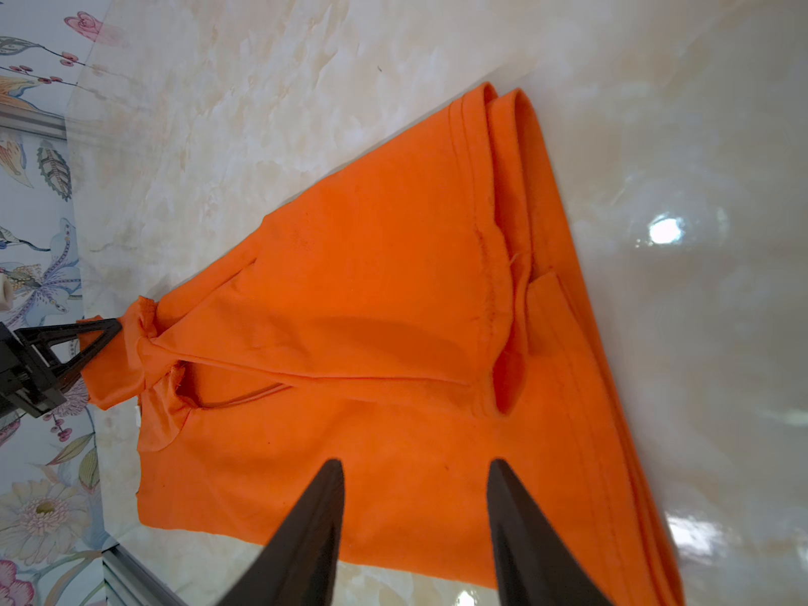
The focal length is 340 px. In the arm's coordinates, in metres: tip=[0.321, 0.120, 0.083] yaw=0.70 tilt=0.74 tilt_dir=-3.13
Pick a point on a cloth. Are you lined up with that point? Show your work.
Cloth: pixel (385, 337)
Where the gripper would land if lowered vertically: (496, 420)
Offset right in the picture ≈ -0.062 m
Offset up in the picture ≈ 0.026 m
Picture right, in the arm's axes = (cos(yaw), sin(yaw)) = (cos(0.70), sin(0.70)) = (0.765, 0.644)
Picture up, in the arm's axes = (-sin(yaw), cos(yaw)) = (-0.644, 0.765)
Move = offset right × picture right + offset up × picture up = -0.062 × (0.765, 0.644) + 0.026 × (-0.644, 0.765) = (-0.064, -0.020) m
Target = tip + move = (0.321, 0.120) + (-0.064, -0.020) = (0.257, 0.100) m
Length of the move = √((-0.064)² + (-0.020)²) = 0.067 m
Lined up (within 0.02 m)? 0.067 ≥ 0.02, so no
